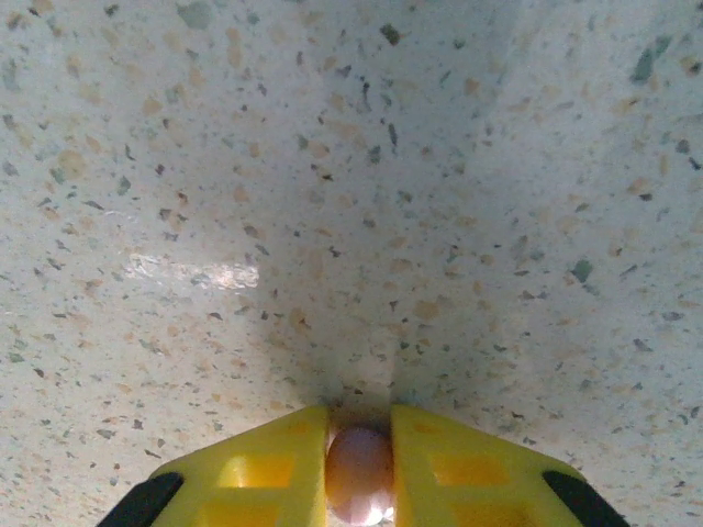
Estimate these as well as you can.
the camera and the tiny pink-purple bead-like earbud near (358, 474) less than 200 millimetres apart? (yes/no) yes
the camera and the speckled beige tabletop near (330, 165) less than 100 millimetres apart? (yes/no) yes
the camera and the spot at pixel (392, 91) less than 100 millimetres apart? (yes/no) yes
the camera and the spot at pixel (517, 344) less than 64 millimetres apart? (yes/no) no
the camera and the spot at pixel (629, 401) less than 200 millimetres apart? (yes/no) yes
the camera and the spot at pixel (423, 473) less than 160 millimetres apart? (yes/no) yes
